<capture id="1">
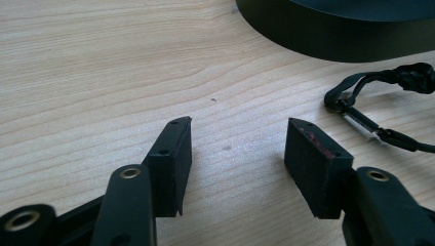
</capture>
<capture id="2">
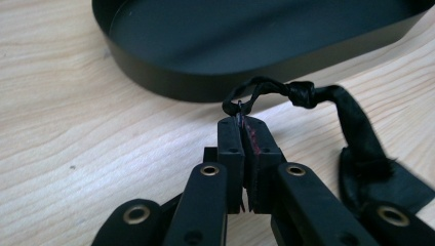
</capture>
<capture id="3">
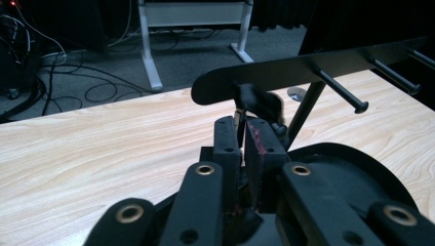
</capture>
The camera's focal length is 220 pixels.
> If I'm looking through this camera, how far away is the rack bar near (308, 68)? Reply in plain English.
From the look of it, the rack bar near (308, 68) is 147 mm from the camera.
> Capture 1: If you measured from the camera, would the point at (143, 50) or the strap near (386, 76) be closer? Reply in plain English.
Depth-wise, of the point at (143, 50) and the strap near (386, 76), the nearer is the strap near (386, 76).
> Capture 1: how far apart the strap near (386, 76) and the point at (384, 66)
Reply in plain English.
The real-world distance between the strap near (386, 76) and the point at (384, 66) is approximately 31 mm.
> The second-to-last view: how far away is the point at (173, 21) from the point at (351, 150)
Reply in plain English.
A straight line from the point at (351, 150) to the point at (173, 21) would be 162 mm long.
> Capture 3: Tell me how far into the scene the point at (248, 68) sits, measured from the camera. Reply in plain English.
Along the camera's viewing axis, the point at (248, 68) is 120 mm out.
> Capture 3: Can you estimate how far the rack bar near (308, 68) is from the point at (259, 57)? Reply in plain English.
In the real scene, the point at (259, 57) and the rack bar near (308, 68) are separated by 1737 mm, point to point.
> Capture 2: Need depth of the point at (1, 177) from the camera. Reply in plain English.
The range from the camera to the point at (1, 177) is 119 mm.
